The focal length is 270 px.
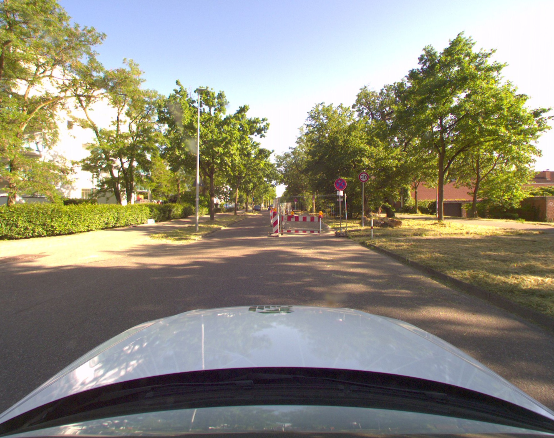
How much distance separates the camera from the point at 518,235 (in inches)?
488

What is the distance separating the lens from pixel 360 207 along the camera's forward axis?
25.6m

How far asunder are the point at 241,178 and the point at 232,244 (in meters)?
26.7

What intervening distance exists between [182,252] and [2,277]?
4.48 metres

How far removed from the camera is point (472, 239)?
34.0 ft

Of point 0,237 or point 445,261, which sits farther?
point 0,237

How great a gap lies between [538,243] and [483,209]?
2080 cm

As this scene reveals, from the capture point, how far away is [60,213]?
12.7m

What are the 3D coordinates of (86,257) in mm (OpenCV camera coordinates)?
(-6392, 1240, 8832)

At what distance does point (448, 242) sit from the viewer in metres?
9.78

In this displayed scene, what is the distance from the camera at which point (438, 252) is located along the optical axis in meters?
7.85

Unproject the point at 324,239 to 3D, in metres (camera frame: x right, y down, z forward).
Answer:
(2.08, 0.89, 12.10)

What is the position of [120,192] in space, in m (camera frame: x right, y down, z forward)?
(-16.35, -2.79, 27.27)

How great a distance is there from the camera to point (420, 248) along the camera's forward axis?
8.55 m

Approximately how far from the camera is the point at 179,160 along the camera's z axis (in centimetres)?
2322

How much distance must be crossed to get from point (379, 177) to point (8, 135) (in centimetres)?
2492

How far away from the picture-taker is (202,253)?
9.18 m

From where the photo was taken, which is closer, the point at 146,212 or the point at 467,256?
the point at 467,256

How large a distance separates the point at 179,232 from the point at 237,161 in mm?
8958

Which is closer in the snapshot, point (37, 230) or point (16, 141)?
point (37, 230)

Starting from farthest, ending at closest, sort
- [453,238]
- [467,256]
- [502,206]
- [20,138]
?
[502,206], [20,138], [453,238], [467,256]

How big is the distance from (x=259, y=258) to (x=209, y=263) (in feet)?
4.63

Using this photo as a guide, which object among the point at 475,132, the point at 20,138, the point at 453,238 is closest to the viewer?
the point at 453,238
